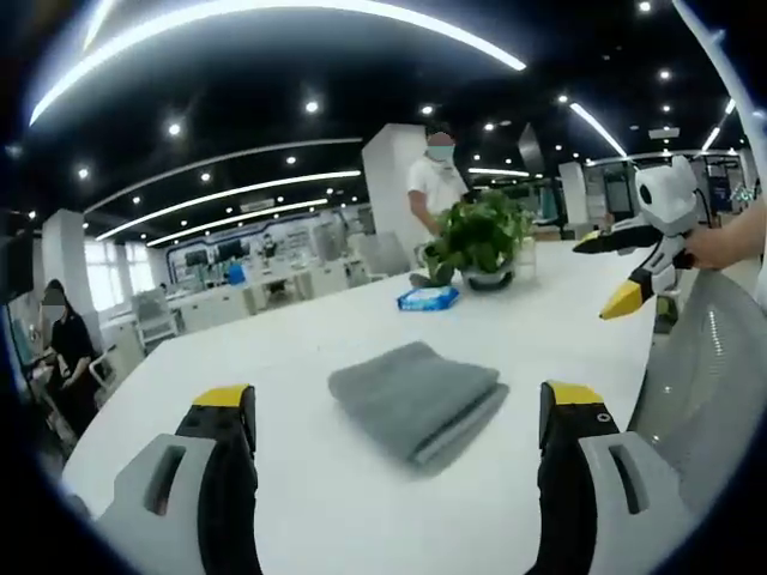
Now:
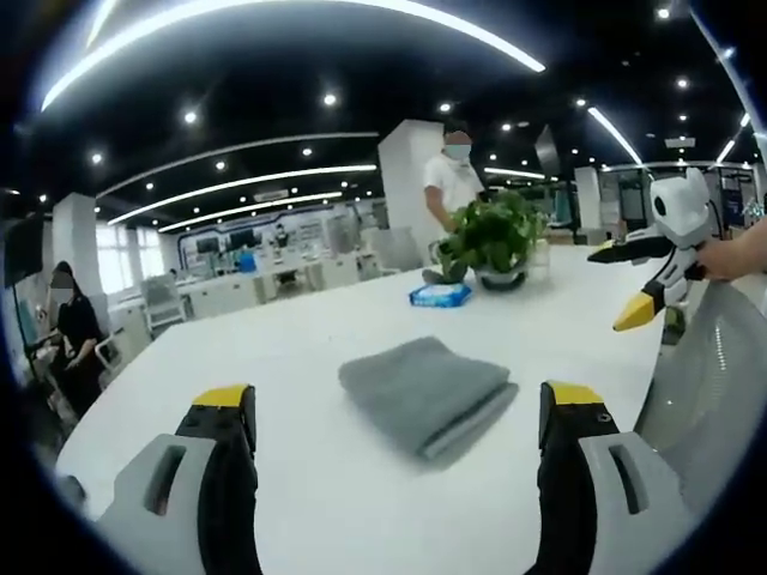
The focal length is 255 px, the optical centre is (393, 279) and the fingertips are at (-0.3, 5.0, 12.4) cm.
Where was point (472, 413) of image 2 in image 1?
[462, 417]
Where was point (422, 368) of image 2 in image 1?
[411, 374]
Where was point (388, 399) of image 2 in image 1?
[378, 406]
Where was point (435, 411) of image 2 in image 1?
[425, 417]
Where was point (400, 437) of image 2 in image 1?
[391, 444]
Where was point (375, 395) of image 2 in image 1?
[365, 403]
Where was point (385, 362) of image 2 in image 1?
[373, 370]
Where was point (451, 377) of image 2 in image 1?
[440, 382]
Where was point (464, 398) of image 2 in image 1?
[454, 402]
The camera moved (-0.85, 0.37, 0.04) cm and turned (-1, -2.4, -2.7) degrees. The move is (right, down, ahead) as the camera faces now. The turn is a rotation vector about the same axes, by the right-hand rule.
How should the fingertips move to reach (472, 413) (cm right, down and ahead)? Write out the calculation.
In image 1: (462, 417)
Lens distortion: too large to triangulate
Estimated depth ≈ 25.8 cm
Right of the camera ≈ 9.2 cm
Down from the camera ≈ 15.6 cm
Offset = (right, down, depth) − fingertips = (9.2, 15.6, 25.8) − (-0.3, 5.0, 12.4) = (9.5, 10.6, 13.4) cm
If I closed now, would that point be between the fingertips? no
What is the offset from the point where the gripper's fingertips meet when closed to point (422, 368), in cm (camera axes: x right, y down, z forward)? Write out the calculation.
In image 1: (411, 374)
Lens distortion: small
Corrected for the turn = (411, 374) rotated by (1, 2.4, 2.7) degrees = (417, 370)
Disparity in x = 417 − 422 = -5 px, too small to triangulate
Estimated depth ≈ 34.9 cm
Right of the camera ≈ 4.1 cm
Down from the camera ≈ 12.7 cm
Offset = (right, down, depth) − fingertips = (4.1, 12.7, 34.9) − (-0.3, 5.0, 12.4) = (4.4, 7.7, 22.5) cm
If I closed now, would that point be between the fingertips? no
